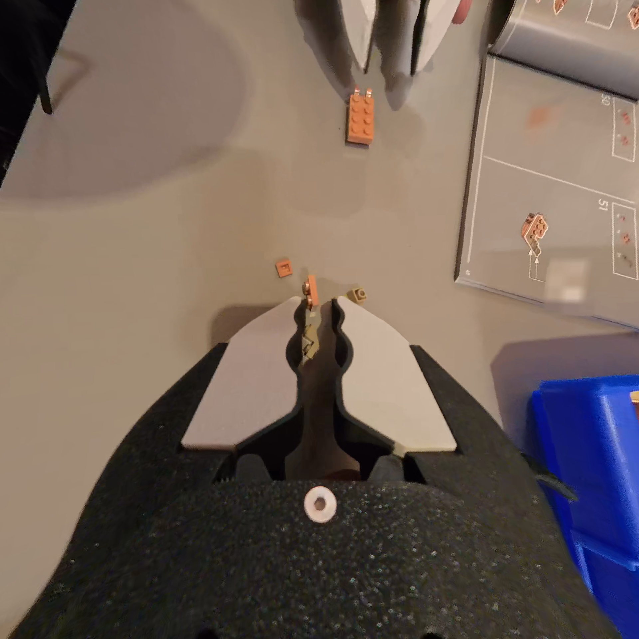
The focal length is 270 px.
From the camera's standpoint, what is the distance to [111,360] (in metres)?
0.134

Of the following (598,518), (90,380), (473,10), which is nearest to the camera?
(598,518)

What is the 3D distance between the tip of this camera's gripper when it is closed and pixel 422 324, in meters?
0.063

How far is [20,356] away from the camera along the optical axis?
0.426ft

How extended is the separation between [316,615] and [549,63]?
32.7 centimetres

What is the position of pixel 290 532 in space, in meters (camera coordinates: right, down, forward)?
(-0.005, 0.037, 0.046)

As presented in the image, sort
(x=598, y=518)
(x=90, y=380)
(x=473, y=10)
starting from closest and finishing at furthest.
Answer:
(x=598, y=518) → (x=90, y=380) → (x=473, y=10)

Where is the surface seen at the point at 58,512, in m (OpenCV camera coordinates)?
(-0.115, 0.085, 0.118)

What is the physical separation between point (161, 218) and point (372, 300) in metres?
0.130

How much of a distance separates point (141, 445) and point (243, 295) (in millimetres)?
97

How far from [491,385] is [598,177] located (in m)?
0.176

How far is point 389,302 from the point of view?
157 mm

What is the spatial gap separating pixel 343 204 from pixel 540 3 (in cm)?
19.0

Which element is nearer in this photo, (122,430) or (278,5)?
(122,430)

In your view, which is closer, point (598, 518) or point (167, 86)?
point (598, 518)

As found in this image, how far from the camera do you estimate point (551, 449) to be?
0.461 feet

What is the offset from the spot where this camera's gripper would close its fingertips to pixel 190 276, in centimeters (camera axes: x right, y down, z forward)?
(-7.1, -1.4, 0.4)

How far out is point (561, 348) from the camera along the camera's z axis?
0.163 metres

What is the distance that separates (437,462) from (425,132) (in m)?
0.211

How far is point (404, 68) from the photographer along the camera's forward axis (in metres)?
0.197

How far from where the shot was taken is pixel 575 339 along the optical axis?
165mm

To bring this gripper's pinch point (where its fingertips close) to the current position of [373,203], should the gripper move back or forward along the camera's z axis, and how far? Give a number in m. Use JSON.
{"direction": "forward", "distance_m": 0.027}

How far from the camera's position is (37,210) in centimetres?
14.6

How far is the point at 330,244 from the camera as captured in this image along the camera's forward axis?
0.161 m

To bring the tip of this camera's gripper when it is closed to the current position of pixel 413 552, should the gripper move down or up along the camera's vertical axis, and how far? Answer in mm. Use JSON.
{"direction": "down", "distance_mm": 48}

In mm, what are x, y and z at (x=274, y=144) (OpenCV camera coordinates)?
(-29, -112, 172)

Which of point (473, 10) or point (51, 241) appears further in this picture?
point (473, 10)
